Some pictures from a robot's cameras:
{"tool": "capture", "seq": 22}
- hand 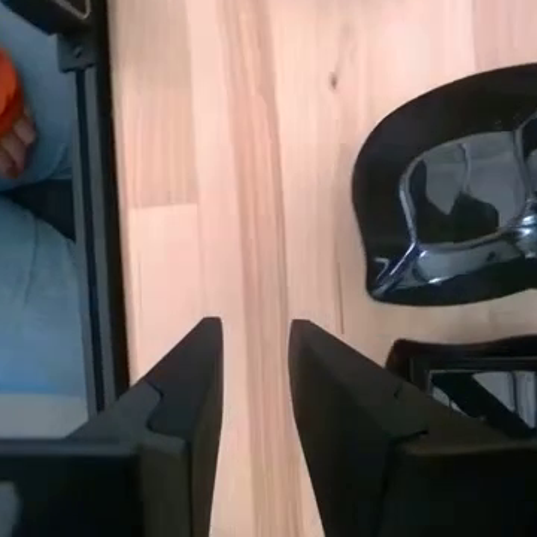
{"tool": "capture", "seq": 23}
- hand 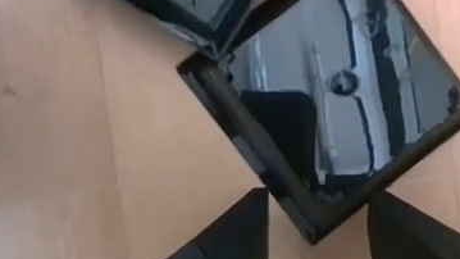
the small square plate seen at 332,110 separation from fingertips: 3 cm
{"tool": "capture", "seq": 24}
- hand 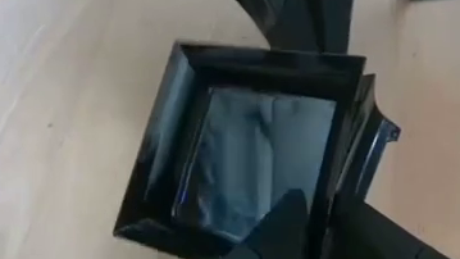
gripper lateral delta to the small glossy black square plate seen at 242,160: left by 2 cm
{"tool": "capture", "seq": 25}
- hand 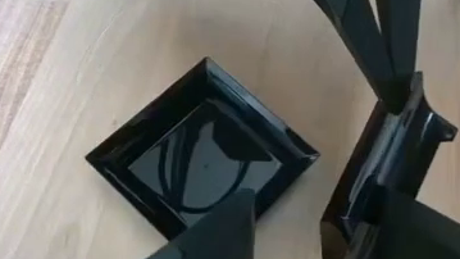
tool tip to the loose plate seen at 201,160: 7 cm
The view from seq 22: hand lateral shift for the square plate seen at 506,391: right by 12 cm
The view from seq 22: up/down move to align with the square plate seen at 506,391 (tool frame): down by 7 cm
